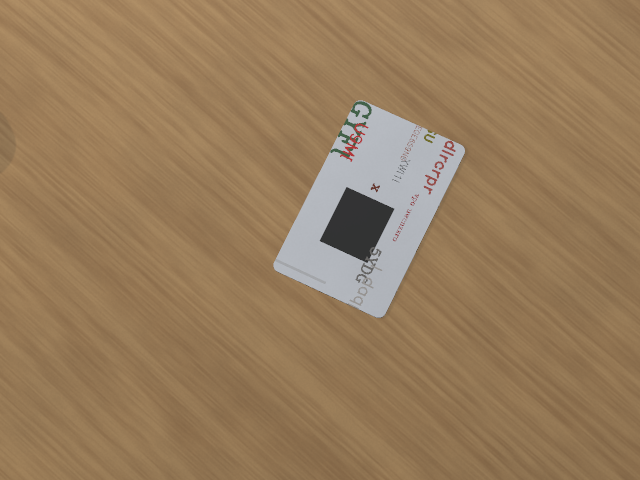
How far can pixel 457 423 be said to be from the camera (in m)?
1.195

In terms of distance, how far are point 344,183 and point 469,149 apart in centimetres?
5.7

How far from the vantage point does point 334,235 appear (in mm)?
1218

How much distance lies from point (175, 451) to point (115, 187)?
122 mm

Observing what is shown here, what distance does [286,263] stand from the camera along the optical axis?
3.991ft

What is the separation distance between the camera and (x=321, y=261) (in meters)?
1.216

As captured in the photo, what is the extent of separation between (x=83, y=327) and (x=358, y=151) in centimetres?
14.3

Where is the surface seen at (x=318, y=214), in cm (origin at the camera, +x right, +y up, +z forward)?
(-0.1, 1.1, 122.1)

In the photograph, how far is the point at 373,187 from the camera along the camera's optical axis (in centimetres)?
122.3

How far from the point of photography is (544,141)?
1224 millimetres

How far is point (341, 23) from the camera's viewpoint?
124.3 cm

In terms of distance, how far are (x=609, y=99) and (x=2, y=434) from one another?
11.93 inches

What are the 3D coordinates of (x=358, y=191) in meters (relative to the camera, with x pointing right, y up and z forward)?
(0.017, 0.021, 1.223)

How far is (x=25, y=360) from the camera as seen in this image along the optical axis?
1214 mm

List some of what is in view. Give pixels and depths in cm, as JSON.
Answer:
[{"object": "card", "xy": [369, 209], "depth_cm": 122.0}]
